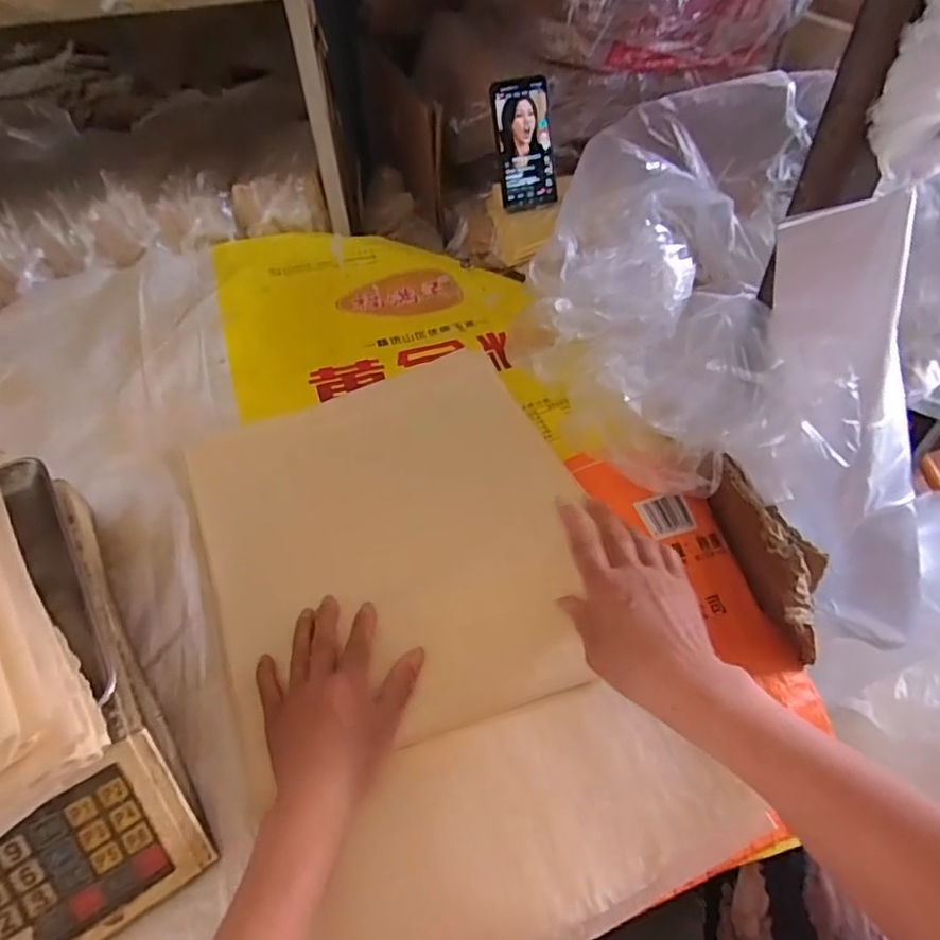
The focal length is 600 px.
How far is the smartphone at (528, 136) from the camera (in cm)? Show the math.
Edges: (516, 78), (532, 209)
Actual size across the view ≈ 17.6 cm
Size in the image = √((532 - 516)² + (209 - 78)²) = 132 px
Distance = focal length × actual size / size in the image = 600 × 17.6 / 132 = 80.0 cm
